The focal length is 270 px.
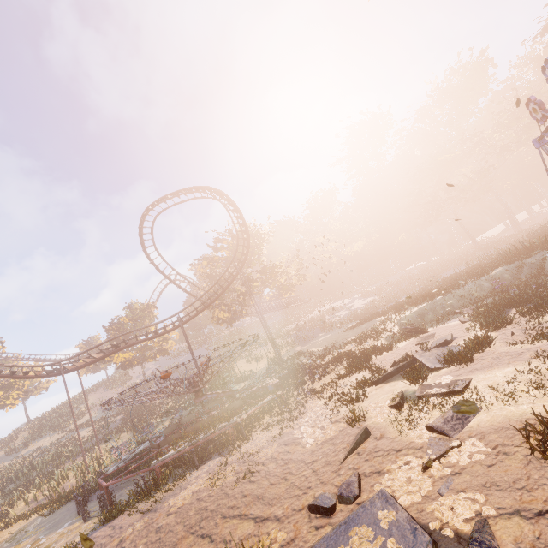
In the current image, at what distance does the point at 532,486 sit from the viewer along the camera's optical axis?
383cm

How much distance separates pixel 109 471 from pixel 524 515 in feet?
58.6

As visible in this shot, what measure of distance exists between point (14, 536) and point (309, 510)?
1926 centimetres

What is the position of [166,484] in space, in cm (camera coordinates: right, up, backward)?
(-401, -785, -1023)

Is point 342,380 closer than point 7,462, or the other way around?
point 342,380

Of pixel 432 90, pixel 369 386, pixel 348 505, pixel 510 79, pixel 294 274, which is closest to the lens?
pixel 348 505

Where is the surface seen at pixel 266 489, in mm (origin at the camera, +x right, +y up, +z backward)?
(-185, -5477, -6969)

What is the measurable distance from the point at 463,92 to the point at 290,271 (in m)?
49.3

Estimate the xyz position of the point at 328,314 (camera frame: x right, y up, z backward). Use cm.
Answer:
(1042, -780, -5253)

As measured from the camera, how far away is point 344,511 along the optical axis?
5070 mm

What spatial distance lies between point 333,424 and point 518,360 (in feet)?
18.8

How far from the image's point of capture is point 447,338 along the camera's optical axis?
1259cm

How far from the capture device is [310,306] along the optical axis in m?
77.0

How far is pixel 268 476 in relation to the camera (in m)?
7.43

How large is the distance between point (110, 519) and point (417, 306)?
21829 millimetres

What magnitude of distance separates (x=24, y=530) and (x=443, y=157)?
233ft

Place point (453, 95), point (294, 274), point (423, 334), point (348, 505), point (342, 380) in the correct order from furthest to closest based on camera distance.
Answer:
point (453, 95)
point (294, 274)
point (423, 334)
point (342, 380)
point (348, 505)

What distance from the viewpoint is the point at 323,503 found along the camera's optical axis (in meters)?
5.34

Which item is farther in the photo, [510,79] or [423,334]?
[510,79]

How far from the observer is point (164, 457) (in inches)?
446

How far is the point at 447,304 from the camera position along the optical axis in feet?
56.5

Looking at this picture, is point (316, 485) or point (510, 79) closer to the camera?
point (316, 485)

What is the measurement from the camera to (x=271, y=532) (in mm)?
5410
